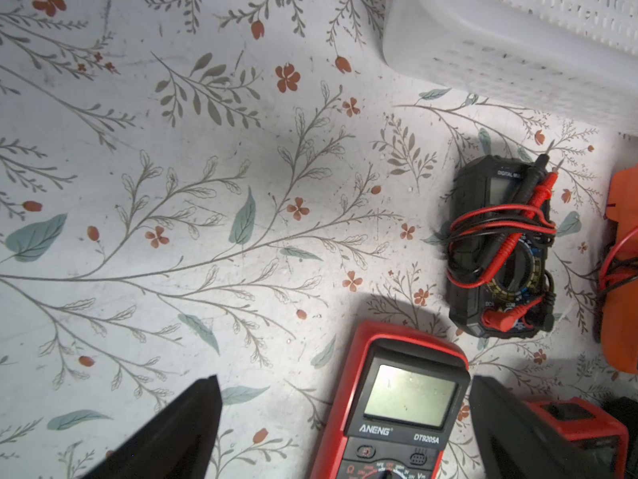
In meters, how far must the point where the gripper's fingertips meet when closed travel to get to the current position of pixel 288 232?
0.11

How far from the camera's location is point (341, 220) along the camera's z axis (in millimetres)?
191

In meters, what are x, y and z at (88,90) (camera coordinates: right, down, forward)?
(-0.129, -0.078, 0.163)

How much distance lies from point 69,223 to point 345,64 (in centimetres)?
19.2

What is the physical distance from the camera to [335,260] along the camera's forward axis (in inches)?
7.58

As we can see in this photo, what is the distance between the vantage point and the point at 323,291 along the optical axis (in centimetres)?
19.3

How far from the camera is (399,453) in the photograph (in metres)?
0.18

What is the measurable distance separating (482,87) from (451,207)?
0.08 m

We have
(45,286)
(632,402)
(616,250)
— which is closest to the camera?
(45,286)

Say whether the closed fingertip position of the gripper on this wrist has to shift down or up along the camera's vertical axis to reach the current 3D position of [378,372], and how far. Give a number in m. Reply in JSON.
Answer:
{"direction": "down", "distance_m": 0.029}

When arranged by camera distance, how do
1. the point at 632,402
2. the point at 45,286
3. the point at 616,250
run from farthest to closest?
the point at 632,402 > the point at 616,250 > the point at 45,286

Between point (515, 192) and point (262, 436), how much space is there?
0.24 metres

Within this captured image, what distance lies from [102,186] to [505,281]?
26.3cm

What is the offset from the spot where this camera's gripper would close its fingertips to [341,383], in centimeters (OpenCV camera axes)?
(0.8, 4.4, 9.2)

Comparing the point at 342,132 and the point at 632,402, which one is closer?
the point at 342,132

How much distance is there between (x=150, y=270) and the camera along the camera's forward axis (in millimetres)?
175

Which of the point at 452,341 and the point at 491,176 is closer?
the point at 491,176

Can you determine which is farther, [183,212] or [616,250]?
[616,250]

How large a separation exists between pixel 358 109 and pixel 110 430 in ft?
0.82

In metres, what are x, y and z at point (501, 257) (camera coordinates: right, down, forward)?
(0.120, 0.011, 0.166)

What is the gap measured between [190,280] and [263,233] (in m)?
0.05

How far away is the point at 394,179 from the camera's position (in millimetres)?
195

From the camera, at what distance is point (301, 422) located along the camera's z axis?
0.20 metres

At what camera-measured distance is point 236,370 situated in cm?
18.8

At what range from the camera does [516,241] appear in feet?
0.55

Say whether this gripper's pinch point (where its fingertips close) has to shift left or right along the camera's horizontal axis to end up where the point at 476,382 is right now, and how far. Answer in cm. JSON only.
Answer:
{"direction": "right", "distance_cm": 4.6}

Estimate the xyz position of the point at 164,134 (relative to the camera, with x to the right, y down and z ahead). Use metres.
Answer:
(-0.092, -0.059, 0.170)
